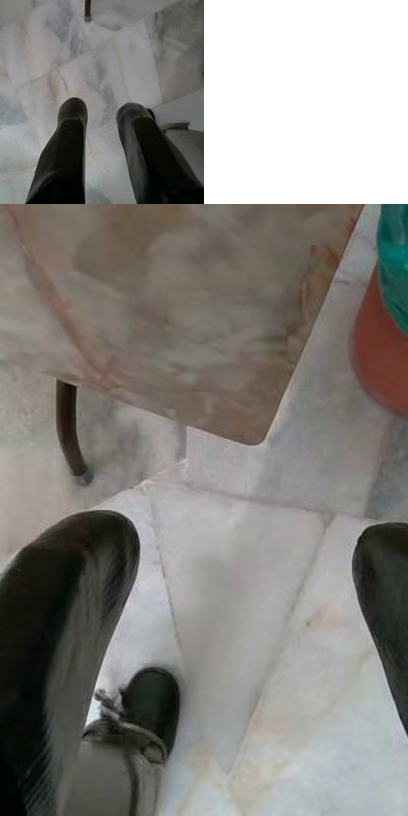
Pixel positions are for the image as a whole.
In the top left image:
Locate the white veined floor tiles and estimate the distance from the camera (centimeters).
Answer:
[18, 106], 68.1 centimeters

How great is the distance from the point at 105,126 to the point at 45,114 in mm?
240

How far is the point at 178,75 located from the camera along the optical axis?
609 mm

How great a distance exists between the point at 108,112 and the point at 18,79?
0.397 m

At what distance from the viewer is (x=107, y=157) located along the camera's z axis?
2.068ft

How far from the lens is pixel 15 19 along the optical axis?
2.260 ft

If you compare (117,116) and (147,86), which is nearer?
(117,116)

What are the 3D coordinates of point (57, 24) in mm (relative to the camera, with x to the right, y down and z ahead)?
(-174, -306, 664)

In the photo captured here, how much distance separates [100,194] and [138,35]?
599 mm

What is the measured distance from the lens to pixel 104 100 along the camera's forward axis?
2.088 feet

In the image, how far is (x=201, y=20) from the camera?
1.987 feet

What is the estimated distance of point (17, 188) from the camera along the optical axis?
674 millimetres

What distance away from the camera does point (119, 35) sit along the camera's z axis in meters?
0.634

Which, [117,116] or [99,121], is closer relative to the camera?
[117,116]

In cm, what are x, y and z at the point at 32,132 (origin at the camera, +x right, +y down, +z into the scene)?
(-27.7, 12.1, 67.1)

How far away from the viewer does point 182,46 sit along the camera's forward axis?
611 mm

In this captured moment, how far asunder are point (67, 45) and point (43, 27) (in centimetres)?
12.8
